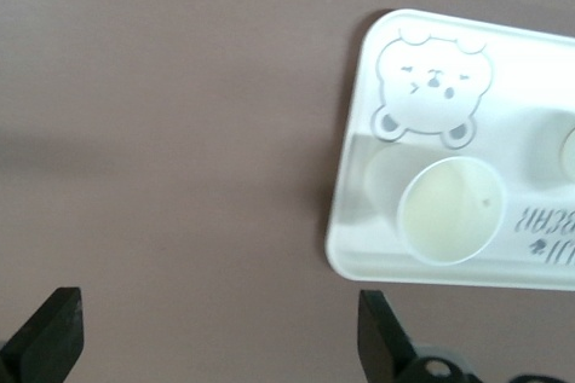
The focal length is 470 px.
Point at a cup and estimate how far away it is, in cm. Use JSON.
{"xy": [461, 220], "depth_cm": 32.9}
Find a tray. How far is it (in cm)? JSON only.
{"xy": [516, 90], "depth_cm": 38.8}
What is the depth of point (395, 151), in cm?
38.1
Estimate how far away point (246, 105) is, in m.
0.36
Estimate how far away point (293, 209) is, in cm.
38.0
